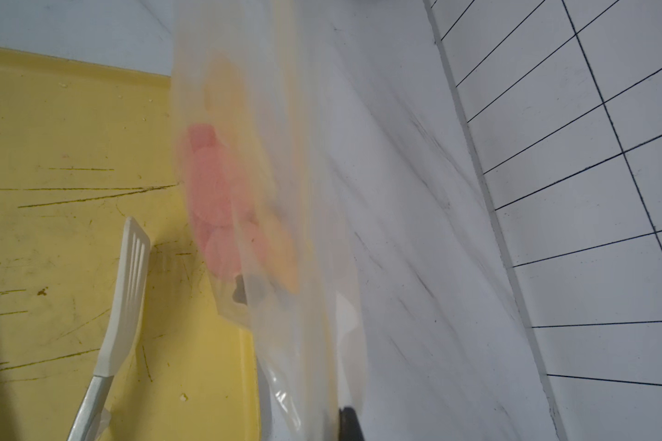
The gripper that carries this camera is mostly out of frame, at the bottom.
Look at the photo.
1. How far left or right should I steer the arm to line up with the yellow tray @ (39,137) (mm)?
219 mm left
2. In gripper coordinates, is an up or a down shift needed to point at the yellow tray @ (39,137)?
up
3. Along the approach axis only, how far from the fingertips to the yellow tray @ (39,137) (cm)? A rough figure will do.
~17 cm
